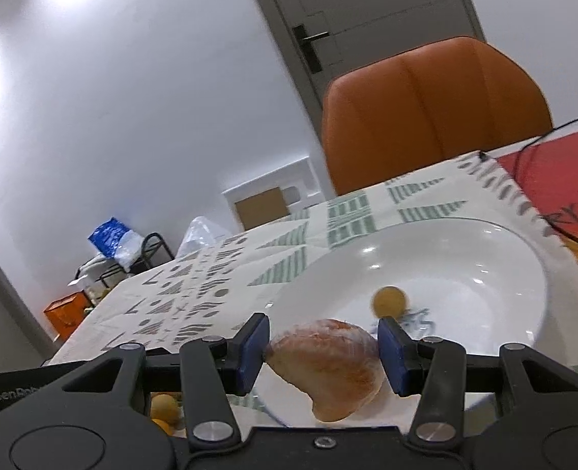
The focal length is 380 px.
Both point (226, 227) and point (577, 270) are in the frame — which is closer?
point (577, 270)

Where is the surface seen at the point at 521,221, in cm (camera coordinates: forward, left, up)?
(27.1, -19.0, 1.1)

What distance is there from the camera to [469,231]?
0.866 ft

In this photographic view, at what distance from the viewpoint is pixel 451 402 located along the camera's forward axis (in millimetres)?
63

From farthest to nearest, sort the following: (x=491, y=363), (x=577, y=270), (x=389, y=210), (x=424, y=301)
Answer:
1. (x=389, y=210)
2. (x=424, y=301)
3. (x=577, y=270)
4. (x=491, y=363)

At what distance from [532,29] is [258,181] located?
4.342 ft

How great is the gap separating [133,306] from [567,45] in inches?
48.75

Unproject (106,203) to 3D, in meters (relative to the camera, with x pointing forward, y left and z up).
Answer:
(1.984, 1.046, 0.175)

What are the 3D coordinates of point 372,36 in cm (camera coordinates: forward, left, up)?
(143.4, -34.1, 84.7)

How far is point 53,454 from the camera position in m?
0.045

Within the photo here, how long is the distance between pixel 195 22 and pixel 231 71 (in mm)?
302

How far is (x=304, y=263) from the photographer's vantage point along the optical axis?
0.408m

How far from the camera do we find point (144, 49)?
1.587 metres

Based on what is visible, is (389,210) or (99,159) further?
(99,159)

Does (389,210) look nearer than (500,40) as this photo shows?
Yes

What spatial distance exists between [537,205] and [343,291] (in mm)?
209

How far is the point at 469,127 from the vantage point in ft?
2.248

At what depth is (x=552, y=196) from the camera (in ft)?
1.021

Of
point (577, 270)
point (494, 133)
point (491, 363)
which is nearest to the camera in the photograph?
point (491, 363)

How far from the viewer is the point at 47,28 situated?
1561mm

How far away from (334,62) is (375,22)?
0.256 m

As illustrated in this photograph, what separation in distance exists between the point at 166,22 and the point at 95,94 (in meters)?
0.540

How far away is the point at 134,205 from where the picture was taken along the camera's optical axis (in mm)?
1962
